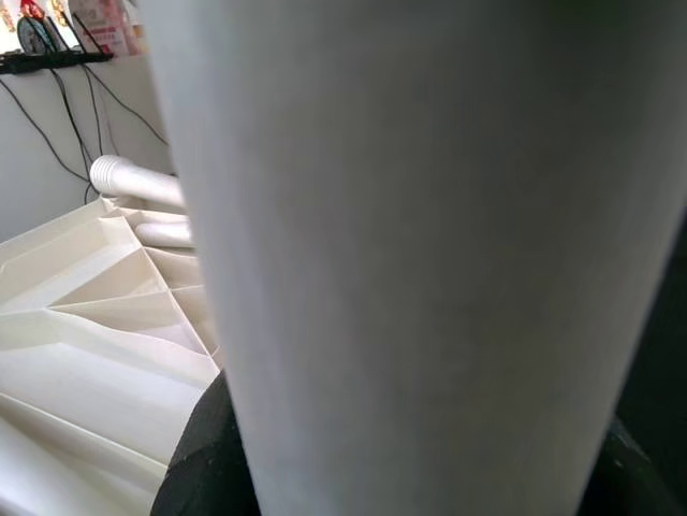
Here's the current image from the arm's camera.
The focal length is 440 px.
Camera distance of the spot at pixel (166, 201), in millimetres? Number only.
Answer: 421
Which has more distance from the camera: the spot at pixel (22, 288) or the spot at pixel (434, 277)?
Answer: spot at pixel (22, 288)
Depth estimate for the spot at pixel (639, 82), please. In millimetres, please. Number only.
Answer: 41
